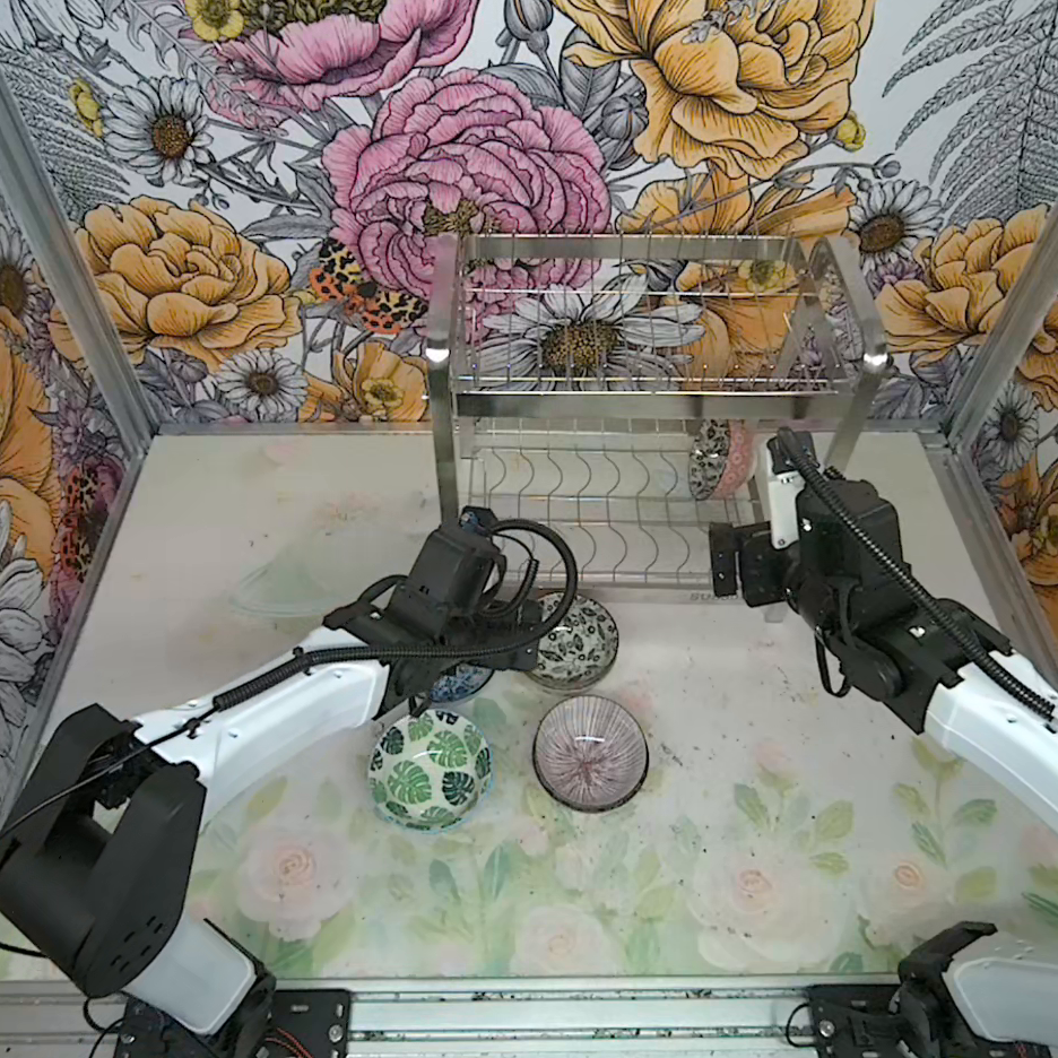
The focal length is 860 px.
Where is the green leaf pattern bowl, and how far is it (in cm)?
(430, 769), 88.0 cm
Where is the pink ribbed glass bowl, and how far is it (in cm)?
(591, 753), 89.8 cm
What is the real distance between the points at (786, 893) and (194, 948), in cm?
55.2
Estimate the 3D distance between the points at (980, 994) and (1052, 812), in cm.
21.7
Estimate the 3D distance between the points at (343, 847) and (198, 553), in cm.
43.1
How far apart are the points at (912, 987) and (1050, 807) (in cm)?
27.2
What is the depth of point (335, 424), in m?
1.264
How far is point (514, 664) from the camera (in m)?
0.813
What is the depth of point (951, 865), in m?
0.857
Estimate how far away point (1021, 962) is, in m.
0.602
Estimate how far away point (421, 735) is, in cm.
87.9
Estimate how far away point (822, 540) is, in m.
0.608
